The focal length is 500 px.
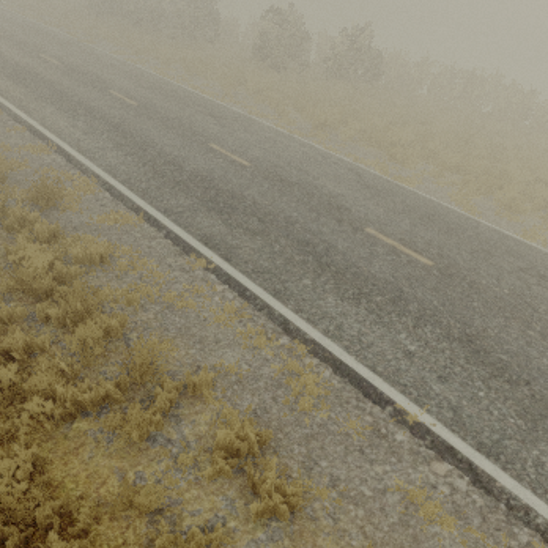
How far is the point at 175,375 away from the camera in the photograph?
6.69m

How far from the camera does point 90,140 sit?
1394cm

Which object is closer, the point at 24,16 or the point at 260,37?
the point at 260,37

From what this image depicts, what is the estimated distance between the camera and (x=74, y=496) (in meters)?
4.97

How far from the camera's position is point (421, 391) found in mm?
6869

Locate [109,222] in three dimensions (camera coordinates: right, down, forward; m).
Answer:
(-3.27, -0.93, 10.25)

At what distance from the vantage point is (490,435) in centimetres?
628

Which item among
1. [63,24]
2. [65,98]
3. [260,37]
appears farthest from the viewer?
[63,24]

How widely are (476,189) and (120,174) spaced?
10249mm

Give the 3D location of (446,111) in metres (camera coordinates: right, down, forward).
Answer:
(7.48, -6.81, 23.69)

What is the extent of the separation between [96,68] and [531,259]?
17.8 meters

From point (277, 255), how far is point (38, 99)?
11.1 m

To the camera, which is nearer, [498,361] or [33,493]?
[33,493]

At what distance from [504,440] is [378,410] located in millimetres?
1605

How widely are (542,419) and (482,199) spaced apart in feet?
31.9

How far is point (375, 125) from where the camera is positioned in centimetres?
1986

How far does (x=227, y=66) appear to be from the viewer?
2724 centimetres

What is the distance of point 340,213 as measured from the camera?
11847 millimetres

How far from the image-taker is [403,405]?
6.60 m

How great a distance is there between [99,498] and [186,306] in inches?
145

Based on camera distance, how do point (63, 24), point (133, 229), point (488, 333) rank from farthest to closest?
point (63, 24) → point (133, 229) → point (488, 333)

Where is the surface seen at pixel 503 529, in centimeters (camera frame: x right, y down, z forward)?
(253, 283, 522)

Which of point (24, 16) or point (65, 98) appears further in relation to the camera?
point (24, 16)
